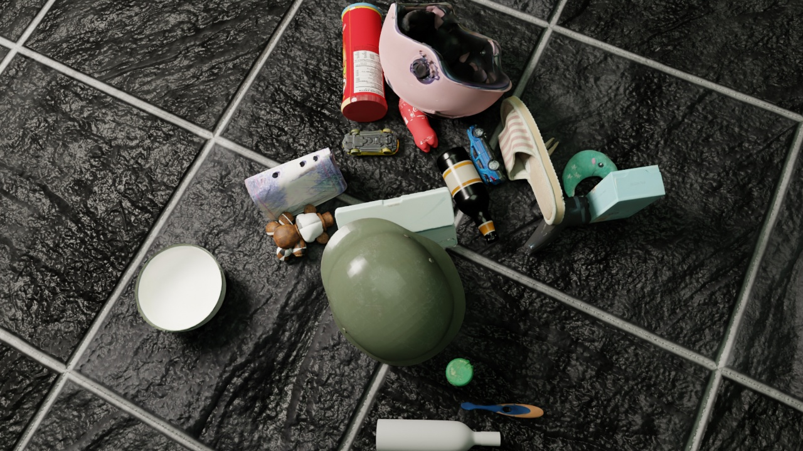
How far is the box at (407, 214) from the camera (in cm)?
98.7
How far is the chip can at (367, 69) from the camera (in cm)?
111.0
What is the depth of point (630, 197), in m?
0.929
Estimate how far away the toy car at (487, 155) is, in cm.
105.6
